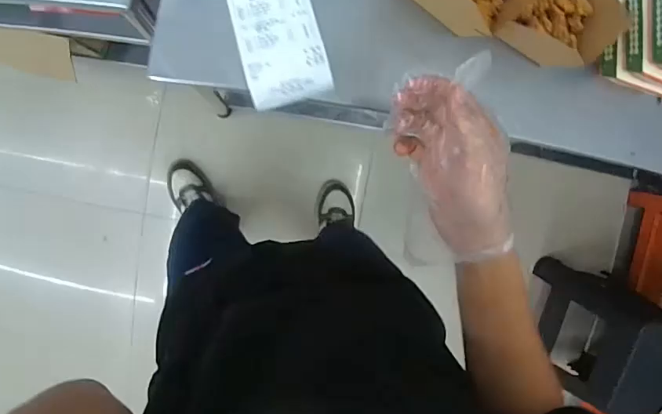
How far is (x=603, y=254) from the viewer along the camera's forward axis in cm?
152.7

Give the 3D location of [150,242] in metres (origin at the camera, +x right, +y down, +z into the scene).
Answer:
(-0.499, 0.099, 1.273)

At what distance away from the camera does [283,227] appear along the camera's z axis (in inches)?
55.34

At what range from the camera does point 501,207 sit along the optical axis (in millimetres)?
344

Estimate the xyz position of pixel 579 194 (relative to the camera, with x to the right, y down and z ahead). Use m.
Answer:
(0.855, -0.041, 1.508)

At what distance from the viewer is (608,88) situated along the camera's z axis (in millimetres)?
521

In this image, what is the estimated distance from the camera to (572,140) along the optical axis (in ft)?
1.705

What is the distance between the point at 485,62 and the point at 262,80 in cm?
20.9

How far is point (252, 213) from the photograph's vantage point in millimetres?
1364

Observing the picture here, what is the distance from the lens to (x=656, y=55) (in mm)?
397

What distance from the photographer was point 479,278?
37.1 centimetres

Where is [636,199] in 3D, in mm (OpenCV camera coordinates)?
(1090, -23, 1470)

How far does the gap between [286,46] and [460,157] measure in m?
0.205

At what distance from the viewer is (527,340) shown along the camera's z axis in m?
0.372
